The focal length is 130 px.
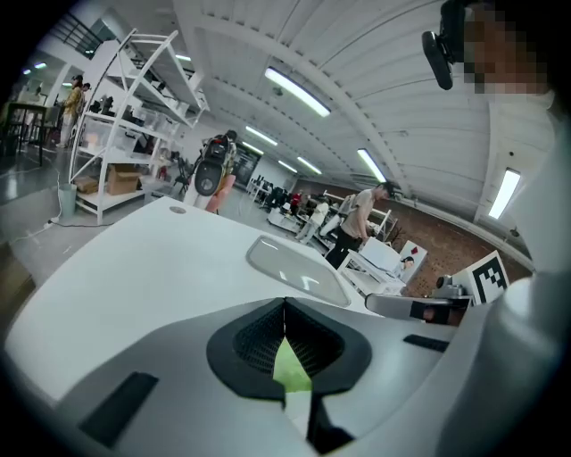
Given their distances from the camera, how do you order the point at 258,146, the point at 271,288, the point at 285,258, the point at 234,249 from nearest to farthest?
the point at 271,288 < the point at 234,249 < the point at 285,258 < the point at 258,146

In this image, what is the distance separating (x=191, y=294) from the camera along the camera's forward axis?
18.4 cm

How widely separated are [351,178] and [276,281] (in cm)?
506.8

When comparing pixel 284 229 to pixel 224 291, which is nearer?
pixel 224 291

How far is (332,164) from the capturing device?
15.175 feet

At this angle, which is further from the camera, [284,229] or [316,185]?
[316,185]

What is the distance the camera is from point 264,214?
15.010 feet

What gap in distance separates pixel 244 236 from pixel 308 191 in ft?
17.797

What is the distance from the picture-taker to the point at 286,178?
18.160 ft

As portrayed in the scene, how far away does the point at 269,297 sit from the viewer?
10.70 inches

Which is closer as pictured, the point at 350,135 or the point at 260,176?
the point at 350,135

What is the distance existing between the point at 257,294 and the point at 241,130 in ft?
19.951

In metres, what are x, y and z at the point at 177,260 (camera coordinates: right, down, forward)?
(-0.219, 0.065, 0.229)

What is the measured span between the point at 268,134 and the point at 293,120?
6.101 feet

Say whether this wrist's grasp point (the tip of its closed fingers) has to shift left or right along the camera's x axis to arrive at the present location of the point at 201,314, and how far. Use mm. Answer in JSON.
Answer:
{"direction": "left", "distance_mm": 136}

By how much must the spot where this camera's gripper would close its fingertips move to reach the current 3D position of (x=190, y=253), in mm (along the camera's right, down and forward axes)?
(-222, 4, 156)

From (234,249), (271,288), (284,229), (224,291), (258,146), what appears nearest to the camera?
(224,291)

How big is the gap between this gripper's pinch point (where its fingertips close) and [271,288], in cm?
21.6

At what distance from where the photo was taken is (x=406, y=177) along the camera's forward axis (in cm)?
259.6

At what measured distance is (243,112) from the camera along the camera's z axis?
11.513 feet

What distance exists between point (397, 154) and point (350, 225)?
6.863 feet

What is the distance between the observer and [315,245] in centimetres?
404.9

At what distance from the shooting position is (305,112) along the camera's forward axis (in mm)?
2502

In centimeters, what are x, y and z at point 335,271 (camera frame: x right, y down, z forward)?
(23.4, 20.4, 59.8)

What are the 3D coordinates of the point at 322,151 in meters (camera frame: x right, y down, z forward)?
(1.240, -2.583, 4.052)

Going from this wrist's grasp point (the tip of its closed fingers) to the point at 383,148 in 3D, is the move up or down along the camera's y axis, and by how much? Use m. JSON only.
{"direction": "up", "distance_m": 1.674}

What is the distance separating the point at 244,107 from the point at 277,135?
1.566 metres
